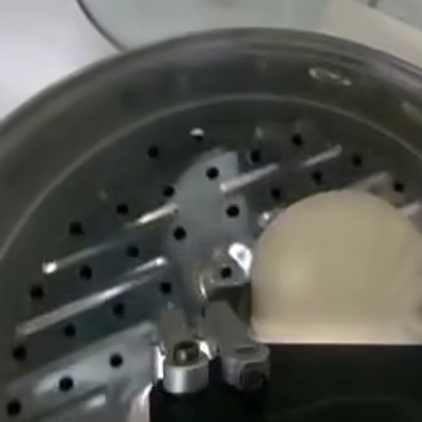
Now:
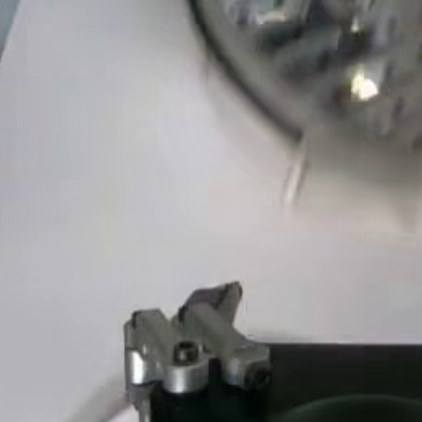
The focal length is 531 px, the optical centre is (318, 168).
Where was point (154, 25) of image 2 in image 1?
hidden
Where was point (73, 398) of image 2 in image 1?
out of view
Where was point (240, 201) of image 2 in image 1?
out of view
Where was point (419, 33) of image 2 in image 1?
out of view
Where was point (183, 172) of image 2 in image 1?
out of view
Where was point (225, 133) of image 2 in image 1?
out of view
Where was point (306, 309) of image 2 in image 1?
out of view
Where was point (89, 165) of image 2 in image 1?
out of view
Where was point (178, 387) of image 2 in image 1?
on the gripper
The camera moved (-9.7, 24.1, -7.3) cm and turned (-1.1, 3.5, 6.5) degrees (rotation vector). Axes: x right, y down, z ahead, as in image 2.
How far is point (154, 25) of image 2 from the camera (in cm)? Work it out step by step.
Match in image 1: hidden, so can't triangulate
Depth by eye ≈ 45.6 cm
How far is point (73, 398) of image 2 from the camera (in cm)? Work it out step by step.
Match in image 1: out of view, so can't triangulate
Depth by eye ≈ 38.9 cm
